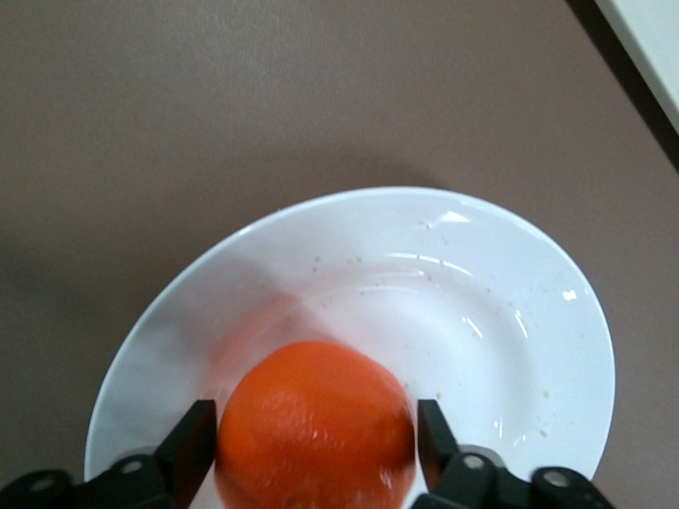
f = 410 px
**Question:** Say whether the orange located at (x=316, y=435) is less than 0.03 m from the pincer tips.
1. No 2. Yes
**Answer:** 1

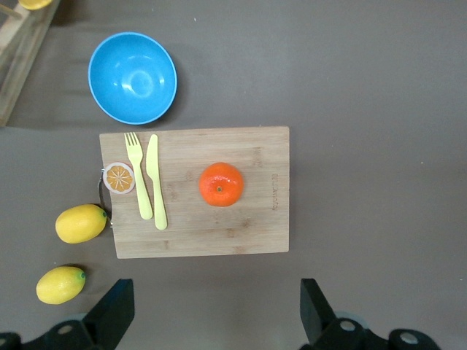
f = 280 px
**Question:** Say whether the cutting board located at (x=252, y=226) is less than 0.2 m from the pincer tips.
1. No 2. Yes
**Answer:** 1

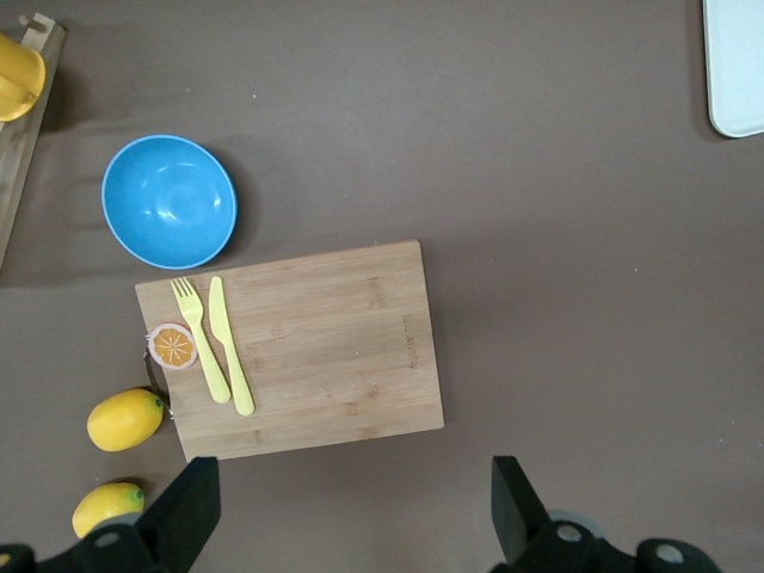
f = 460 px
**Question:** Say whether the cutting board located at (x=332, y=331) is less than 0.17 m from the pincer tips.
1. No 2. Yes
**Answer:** 1

